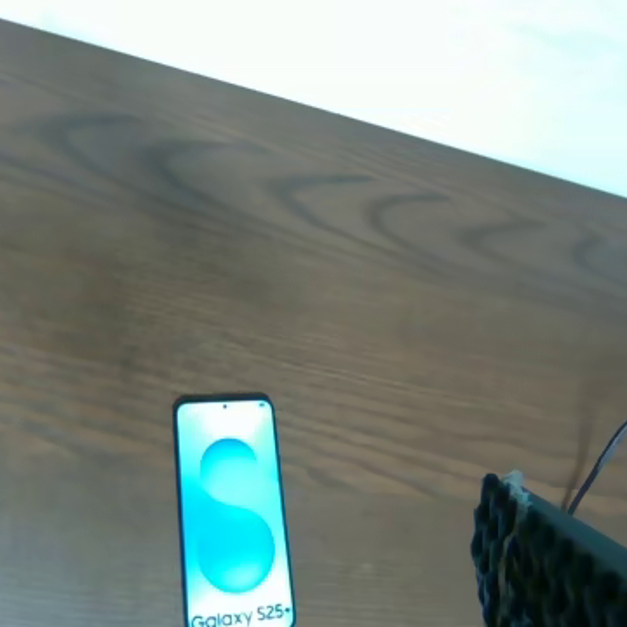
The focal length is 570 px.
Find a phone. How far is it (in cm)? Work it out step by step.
Location: (235, 566)
Edge pixels: (180, 514), (283, 508)
Size in pixels = sqrt((283 - 180)^2 + (514 - 508)^2) = 103 px
True size: about 7.3 cm
Distance = focal length * true size / size in pixels = 570 * 7.3 / 103 = 40.4 cm
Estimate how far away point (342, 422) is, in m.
0.44
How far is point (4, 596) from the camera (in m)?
0.34
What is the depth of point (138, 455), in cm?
39.2
